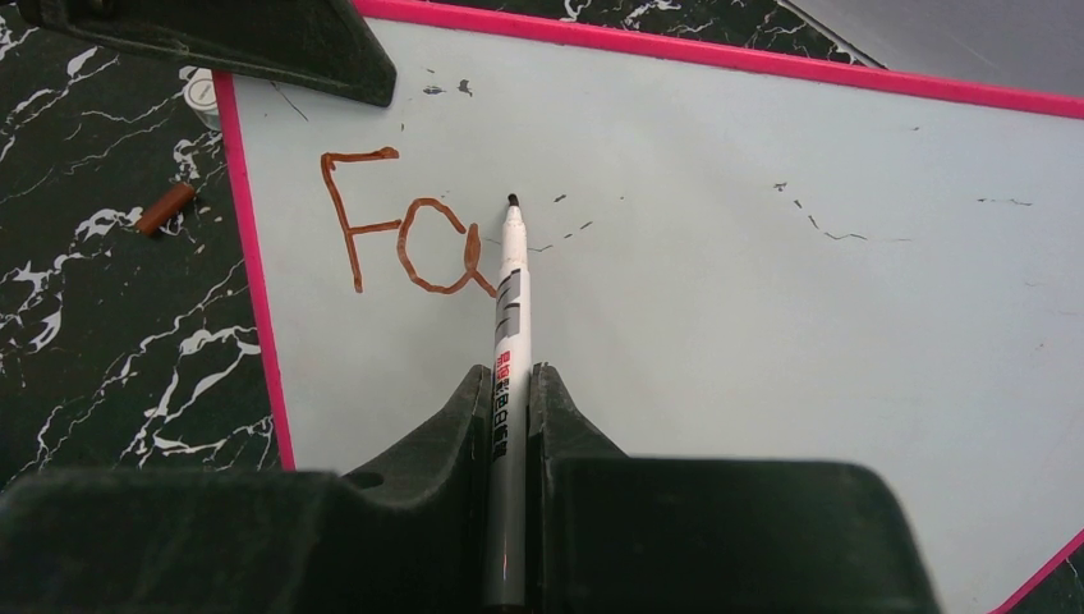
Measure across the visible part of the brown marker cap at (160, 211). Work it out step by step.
Real size ≈ 4.2 cm
Edge pixels: (139, 231), (189, 187)
Apparent size = √((189 − 139)² + (231 − 187)²) = 67 px
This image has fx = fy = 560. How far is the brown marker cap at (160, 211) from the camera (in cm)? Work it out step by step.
Depth = focal length × real size ÷ apparent size = 560 × 4.2 ÷ 67 = 35.1 cm
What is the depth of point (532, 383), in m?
0.136
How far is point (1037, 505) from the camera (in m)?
0.283
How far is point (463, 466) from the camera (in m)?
0.083
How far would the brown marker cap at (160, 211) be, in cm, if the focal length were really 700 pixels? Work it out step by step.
Depth = focal length × real size ÷ apparent size = 700 × 4.2 ÷ 67 = 43.9 cm
